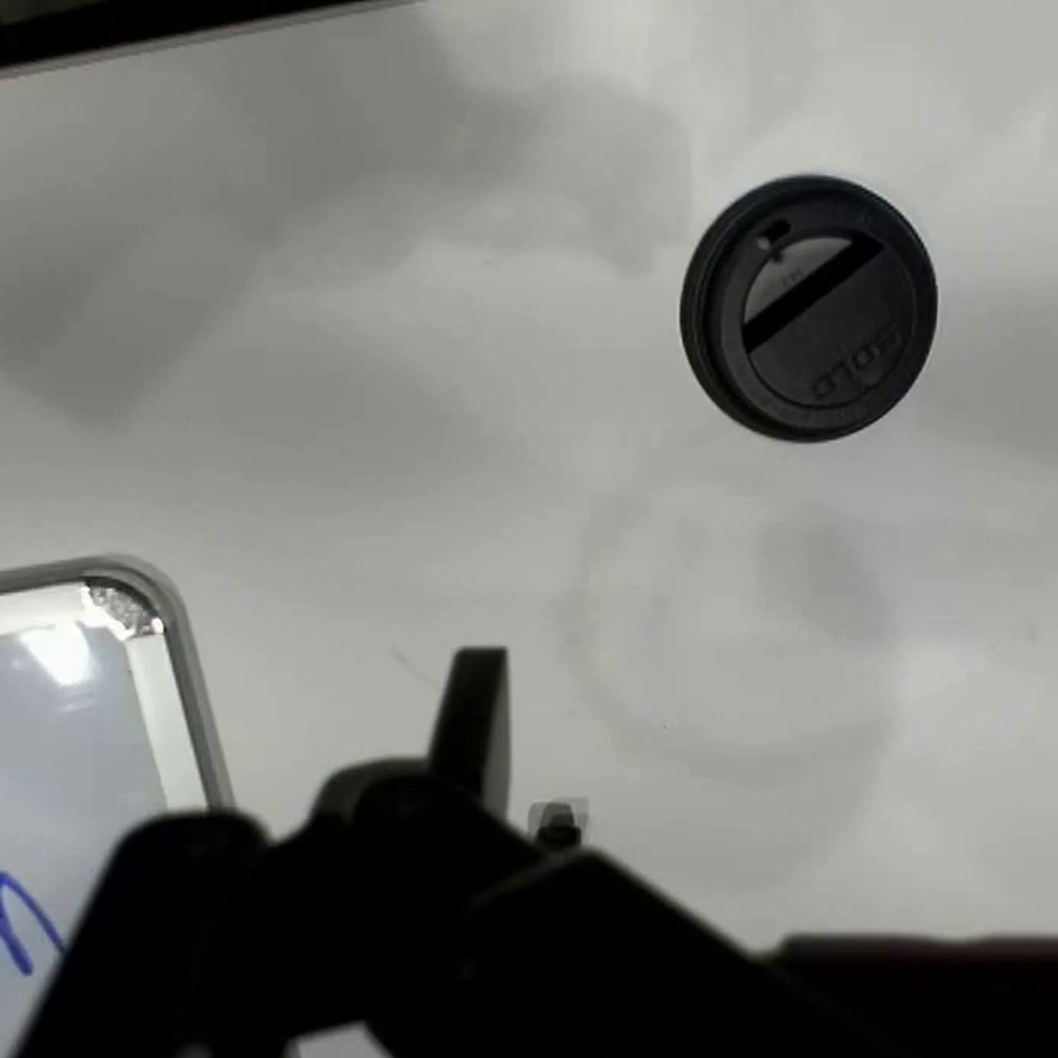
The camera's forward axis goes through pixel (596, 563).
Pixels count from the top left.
Query: What is the position of the black lid expressed in the camera frame? Axes: x forward, y right, z up. Answer in cm.
Result: (33.5, 6.1, 7.6)
